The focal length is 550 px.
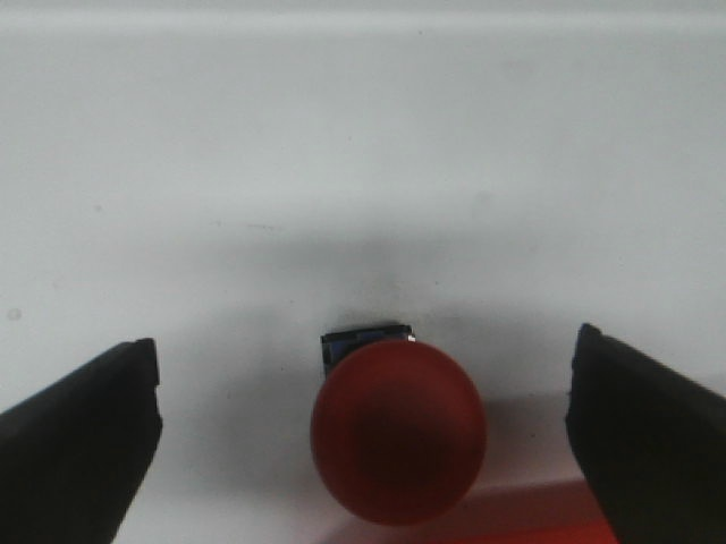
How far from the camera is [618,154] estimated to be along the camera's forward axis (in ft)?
0.701

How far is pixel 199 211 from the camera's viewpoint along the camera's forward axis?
0.195m

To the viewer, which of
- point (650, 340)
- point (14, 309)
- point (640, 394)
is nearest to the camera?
point (640, 394)

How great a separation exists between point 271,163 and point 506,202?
0.287 feet

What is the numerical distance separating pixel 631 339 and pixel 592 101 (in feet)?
0.299

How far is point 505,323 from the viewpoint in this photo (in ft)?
0.660

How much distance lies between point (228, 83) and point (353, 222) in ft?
0.221

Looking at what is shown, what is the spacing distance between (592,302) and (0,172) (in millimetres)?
212

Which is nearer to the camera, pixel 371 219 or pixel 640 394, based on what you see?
pixel 640 394

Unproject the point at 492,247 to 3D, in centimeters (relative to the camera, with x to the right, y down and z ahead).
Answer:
(4.7, 0.0, 20.4)

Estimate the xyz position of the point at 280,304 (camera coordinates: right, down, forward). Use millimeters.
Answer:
(-29, 20, 194)

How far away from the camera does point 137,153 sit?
19.5 centimetres

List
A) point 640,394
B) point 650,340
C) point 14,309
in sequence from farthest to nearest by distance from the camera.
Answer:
1. point 650,340
2. point 14,309
3. point 640,394

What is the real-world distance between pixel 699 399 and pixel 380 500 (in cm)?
6.5

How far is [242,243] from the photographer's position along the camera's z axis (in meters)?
0.195

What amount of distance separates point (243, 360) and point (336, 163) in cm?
7.7

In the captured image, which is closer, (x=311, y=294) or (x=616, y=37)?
(x=311, y=294)

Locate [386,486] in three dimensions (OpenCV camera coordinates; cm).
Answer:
(0.5, 5.0, 11.7)

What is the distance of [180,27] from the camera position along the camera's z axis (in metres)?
0.202

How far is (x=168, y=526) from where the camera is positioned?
18.2 centimetres

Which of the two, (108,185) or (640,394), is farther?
(108,185)

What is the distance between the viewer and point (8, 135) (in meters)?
0.191

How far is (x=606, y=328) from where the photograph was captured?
20.5 cm
